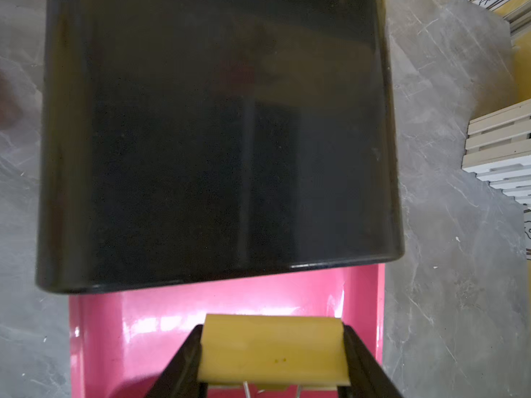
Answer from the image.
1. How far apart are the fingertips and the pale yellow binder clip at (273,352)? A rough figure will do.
It's 2 cm.
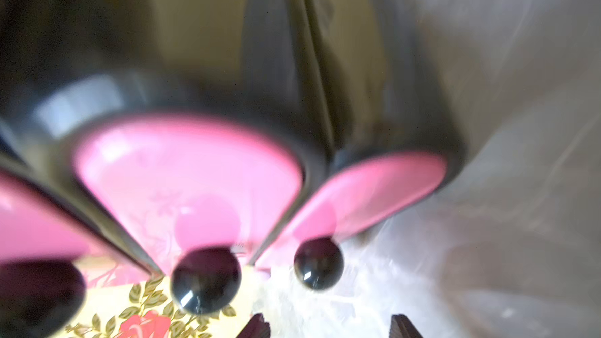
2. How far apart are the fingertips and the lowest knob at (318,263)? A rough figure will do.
It's 4 cm.
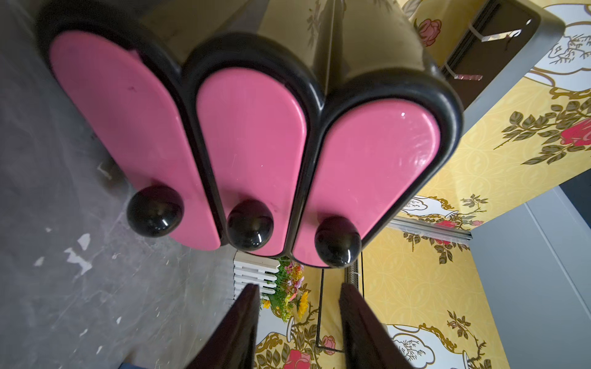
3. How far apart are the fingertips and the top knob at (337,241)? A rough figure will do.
It's 4 cm.
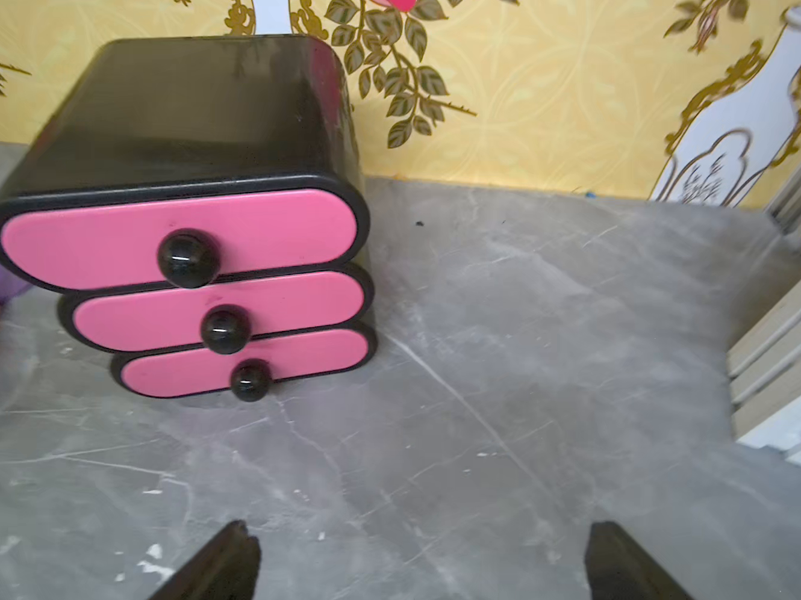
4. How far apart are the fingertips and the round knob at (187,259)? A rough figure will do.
It's 18 cm.
